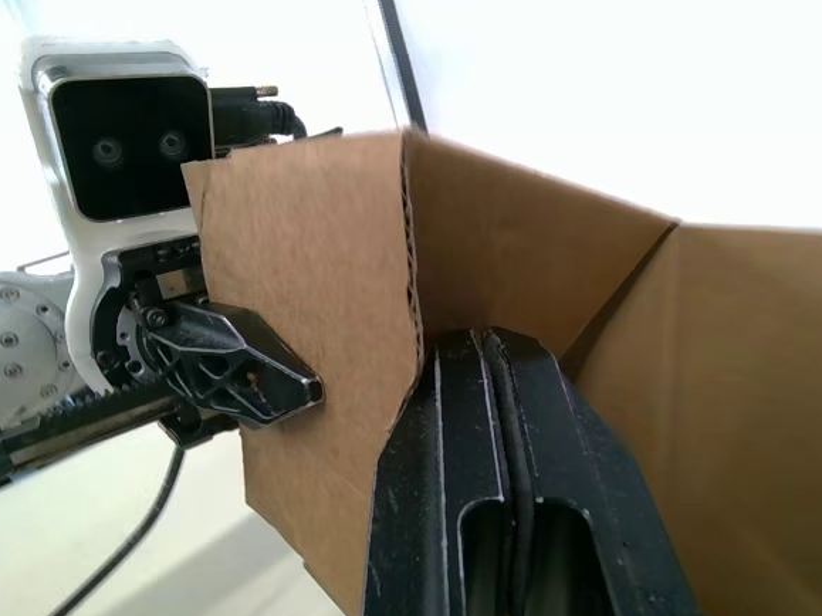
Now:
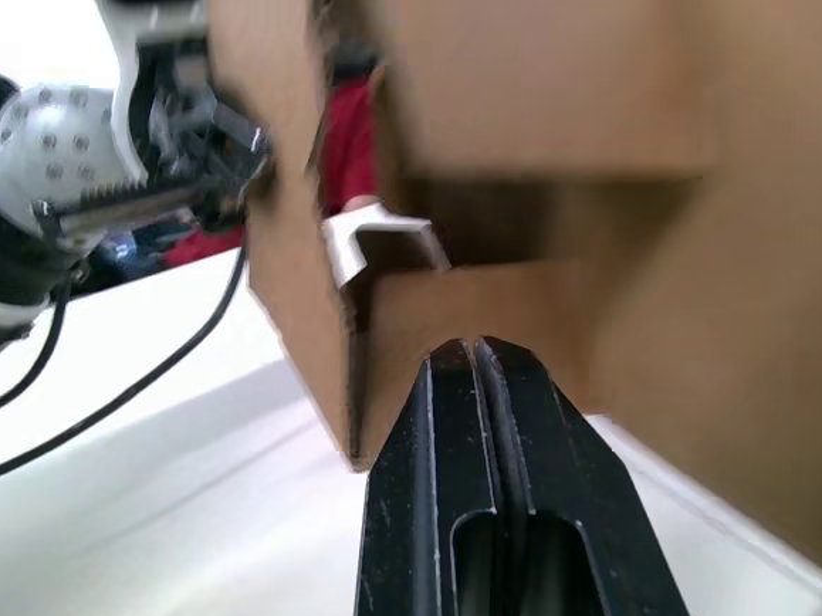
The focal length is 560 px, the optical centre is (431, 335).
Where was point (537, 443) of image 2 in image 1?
on the gripper
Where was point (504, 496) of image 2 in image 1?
on the gripper
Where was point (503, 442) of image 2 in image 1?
on the gripper
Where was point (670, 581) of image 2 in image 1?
on the gripper
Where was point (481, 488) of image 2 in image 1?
on the gripper
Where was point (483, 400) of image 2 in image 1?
on the gripper
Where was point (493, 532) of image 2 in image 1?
on the gripper
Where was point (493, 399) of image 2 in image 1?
on the gripper
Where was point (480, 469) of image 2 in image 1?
on the gripper
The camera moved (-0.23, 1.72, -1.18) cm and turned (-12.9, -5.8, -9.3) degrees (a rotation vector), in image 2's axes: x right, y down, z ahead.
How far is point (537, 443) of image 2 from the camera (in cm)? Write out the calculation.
In image 1: it moves with the camera, so can't triangulate
Estimated depth ≈ 6.5 cm
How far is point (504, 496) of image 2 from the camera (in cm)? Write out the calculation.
In image 1: it moves with the camera, so can't triangulate
Estimated depth ≈ 6.3 cm
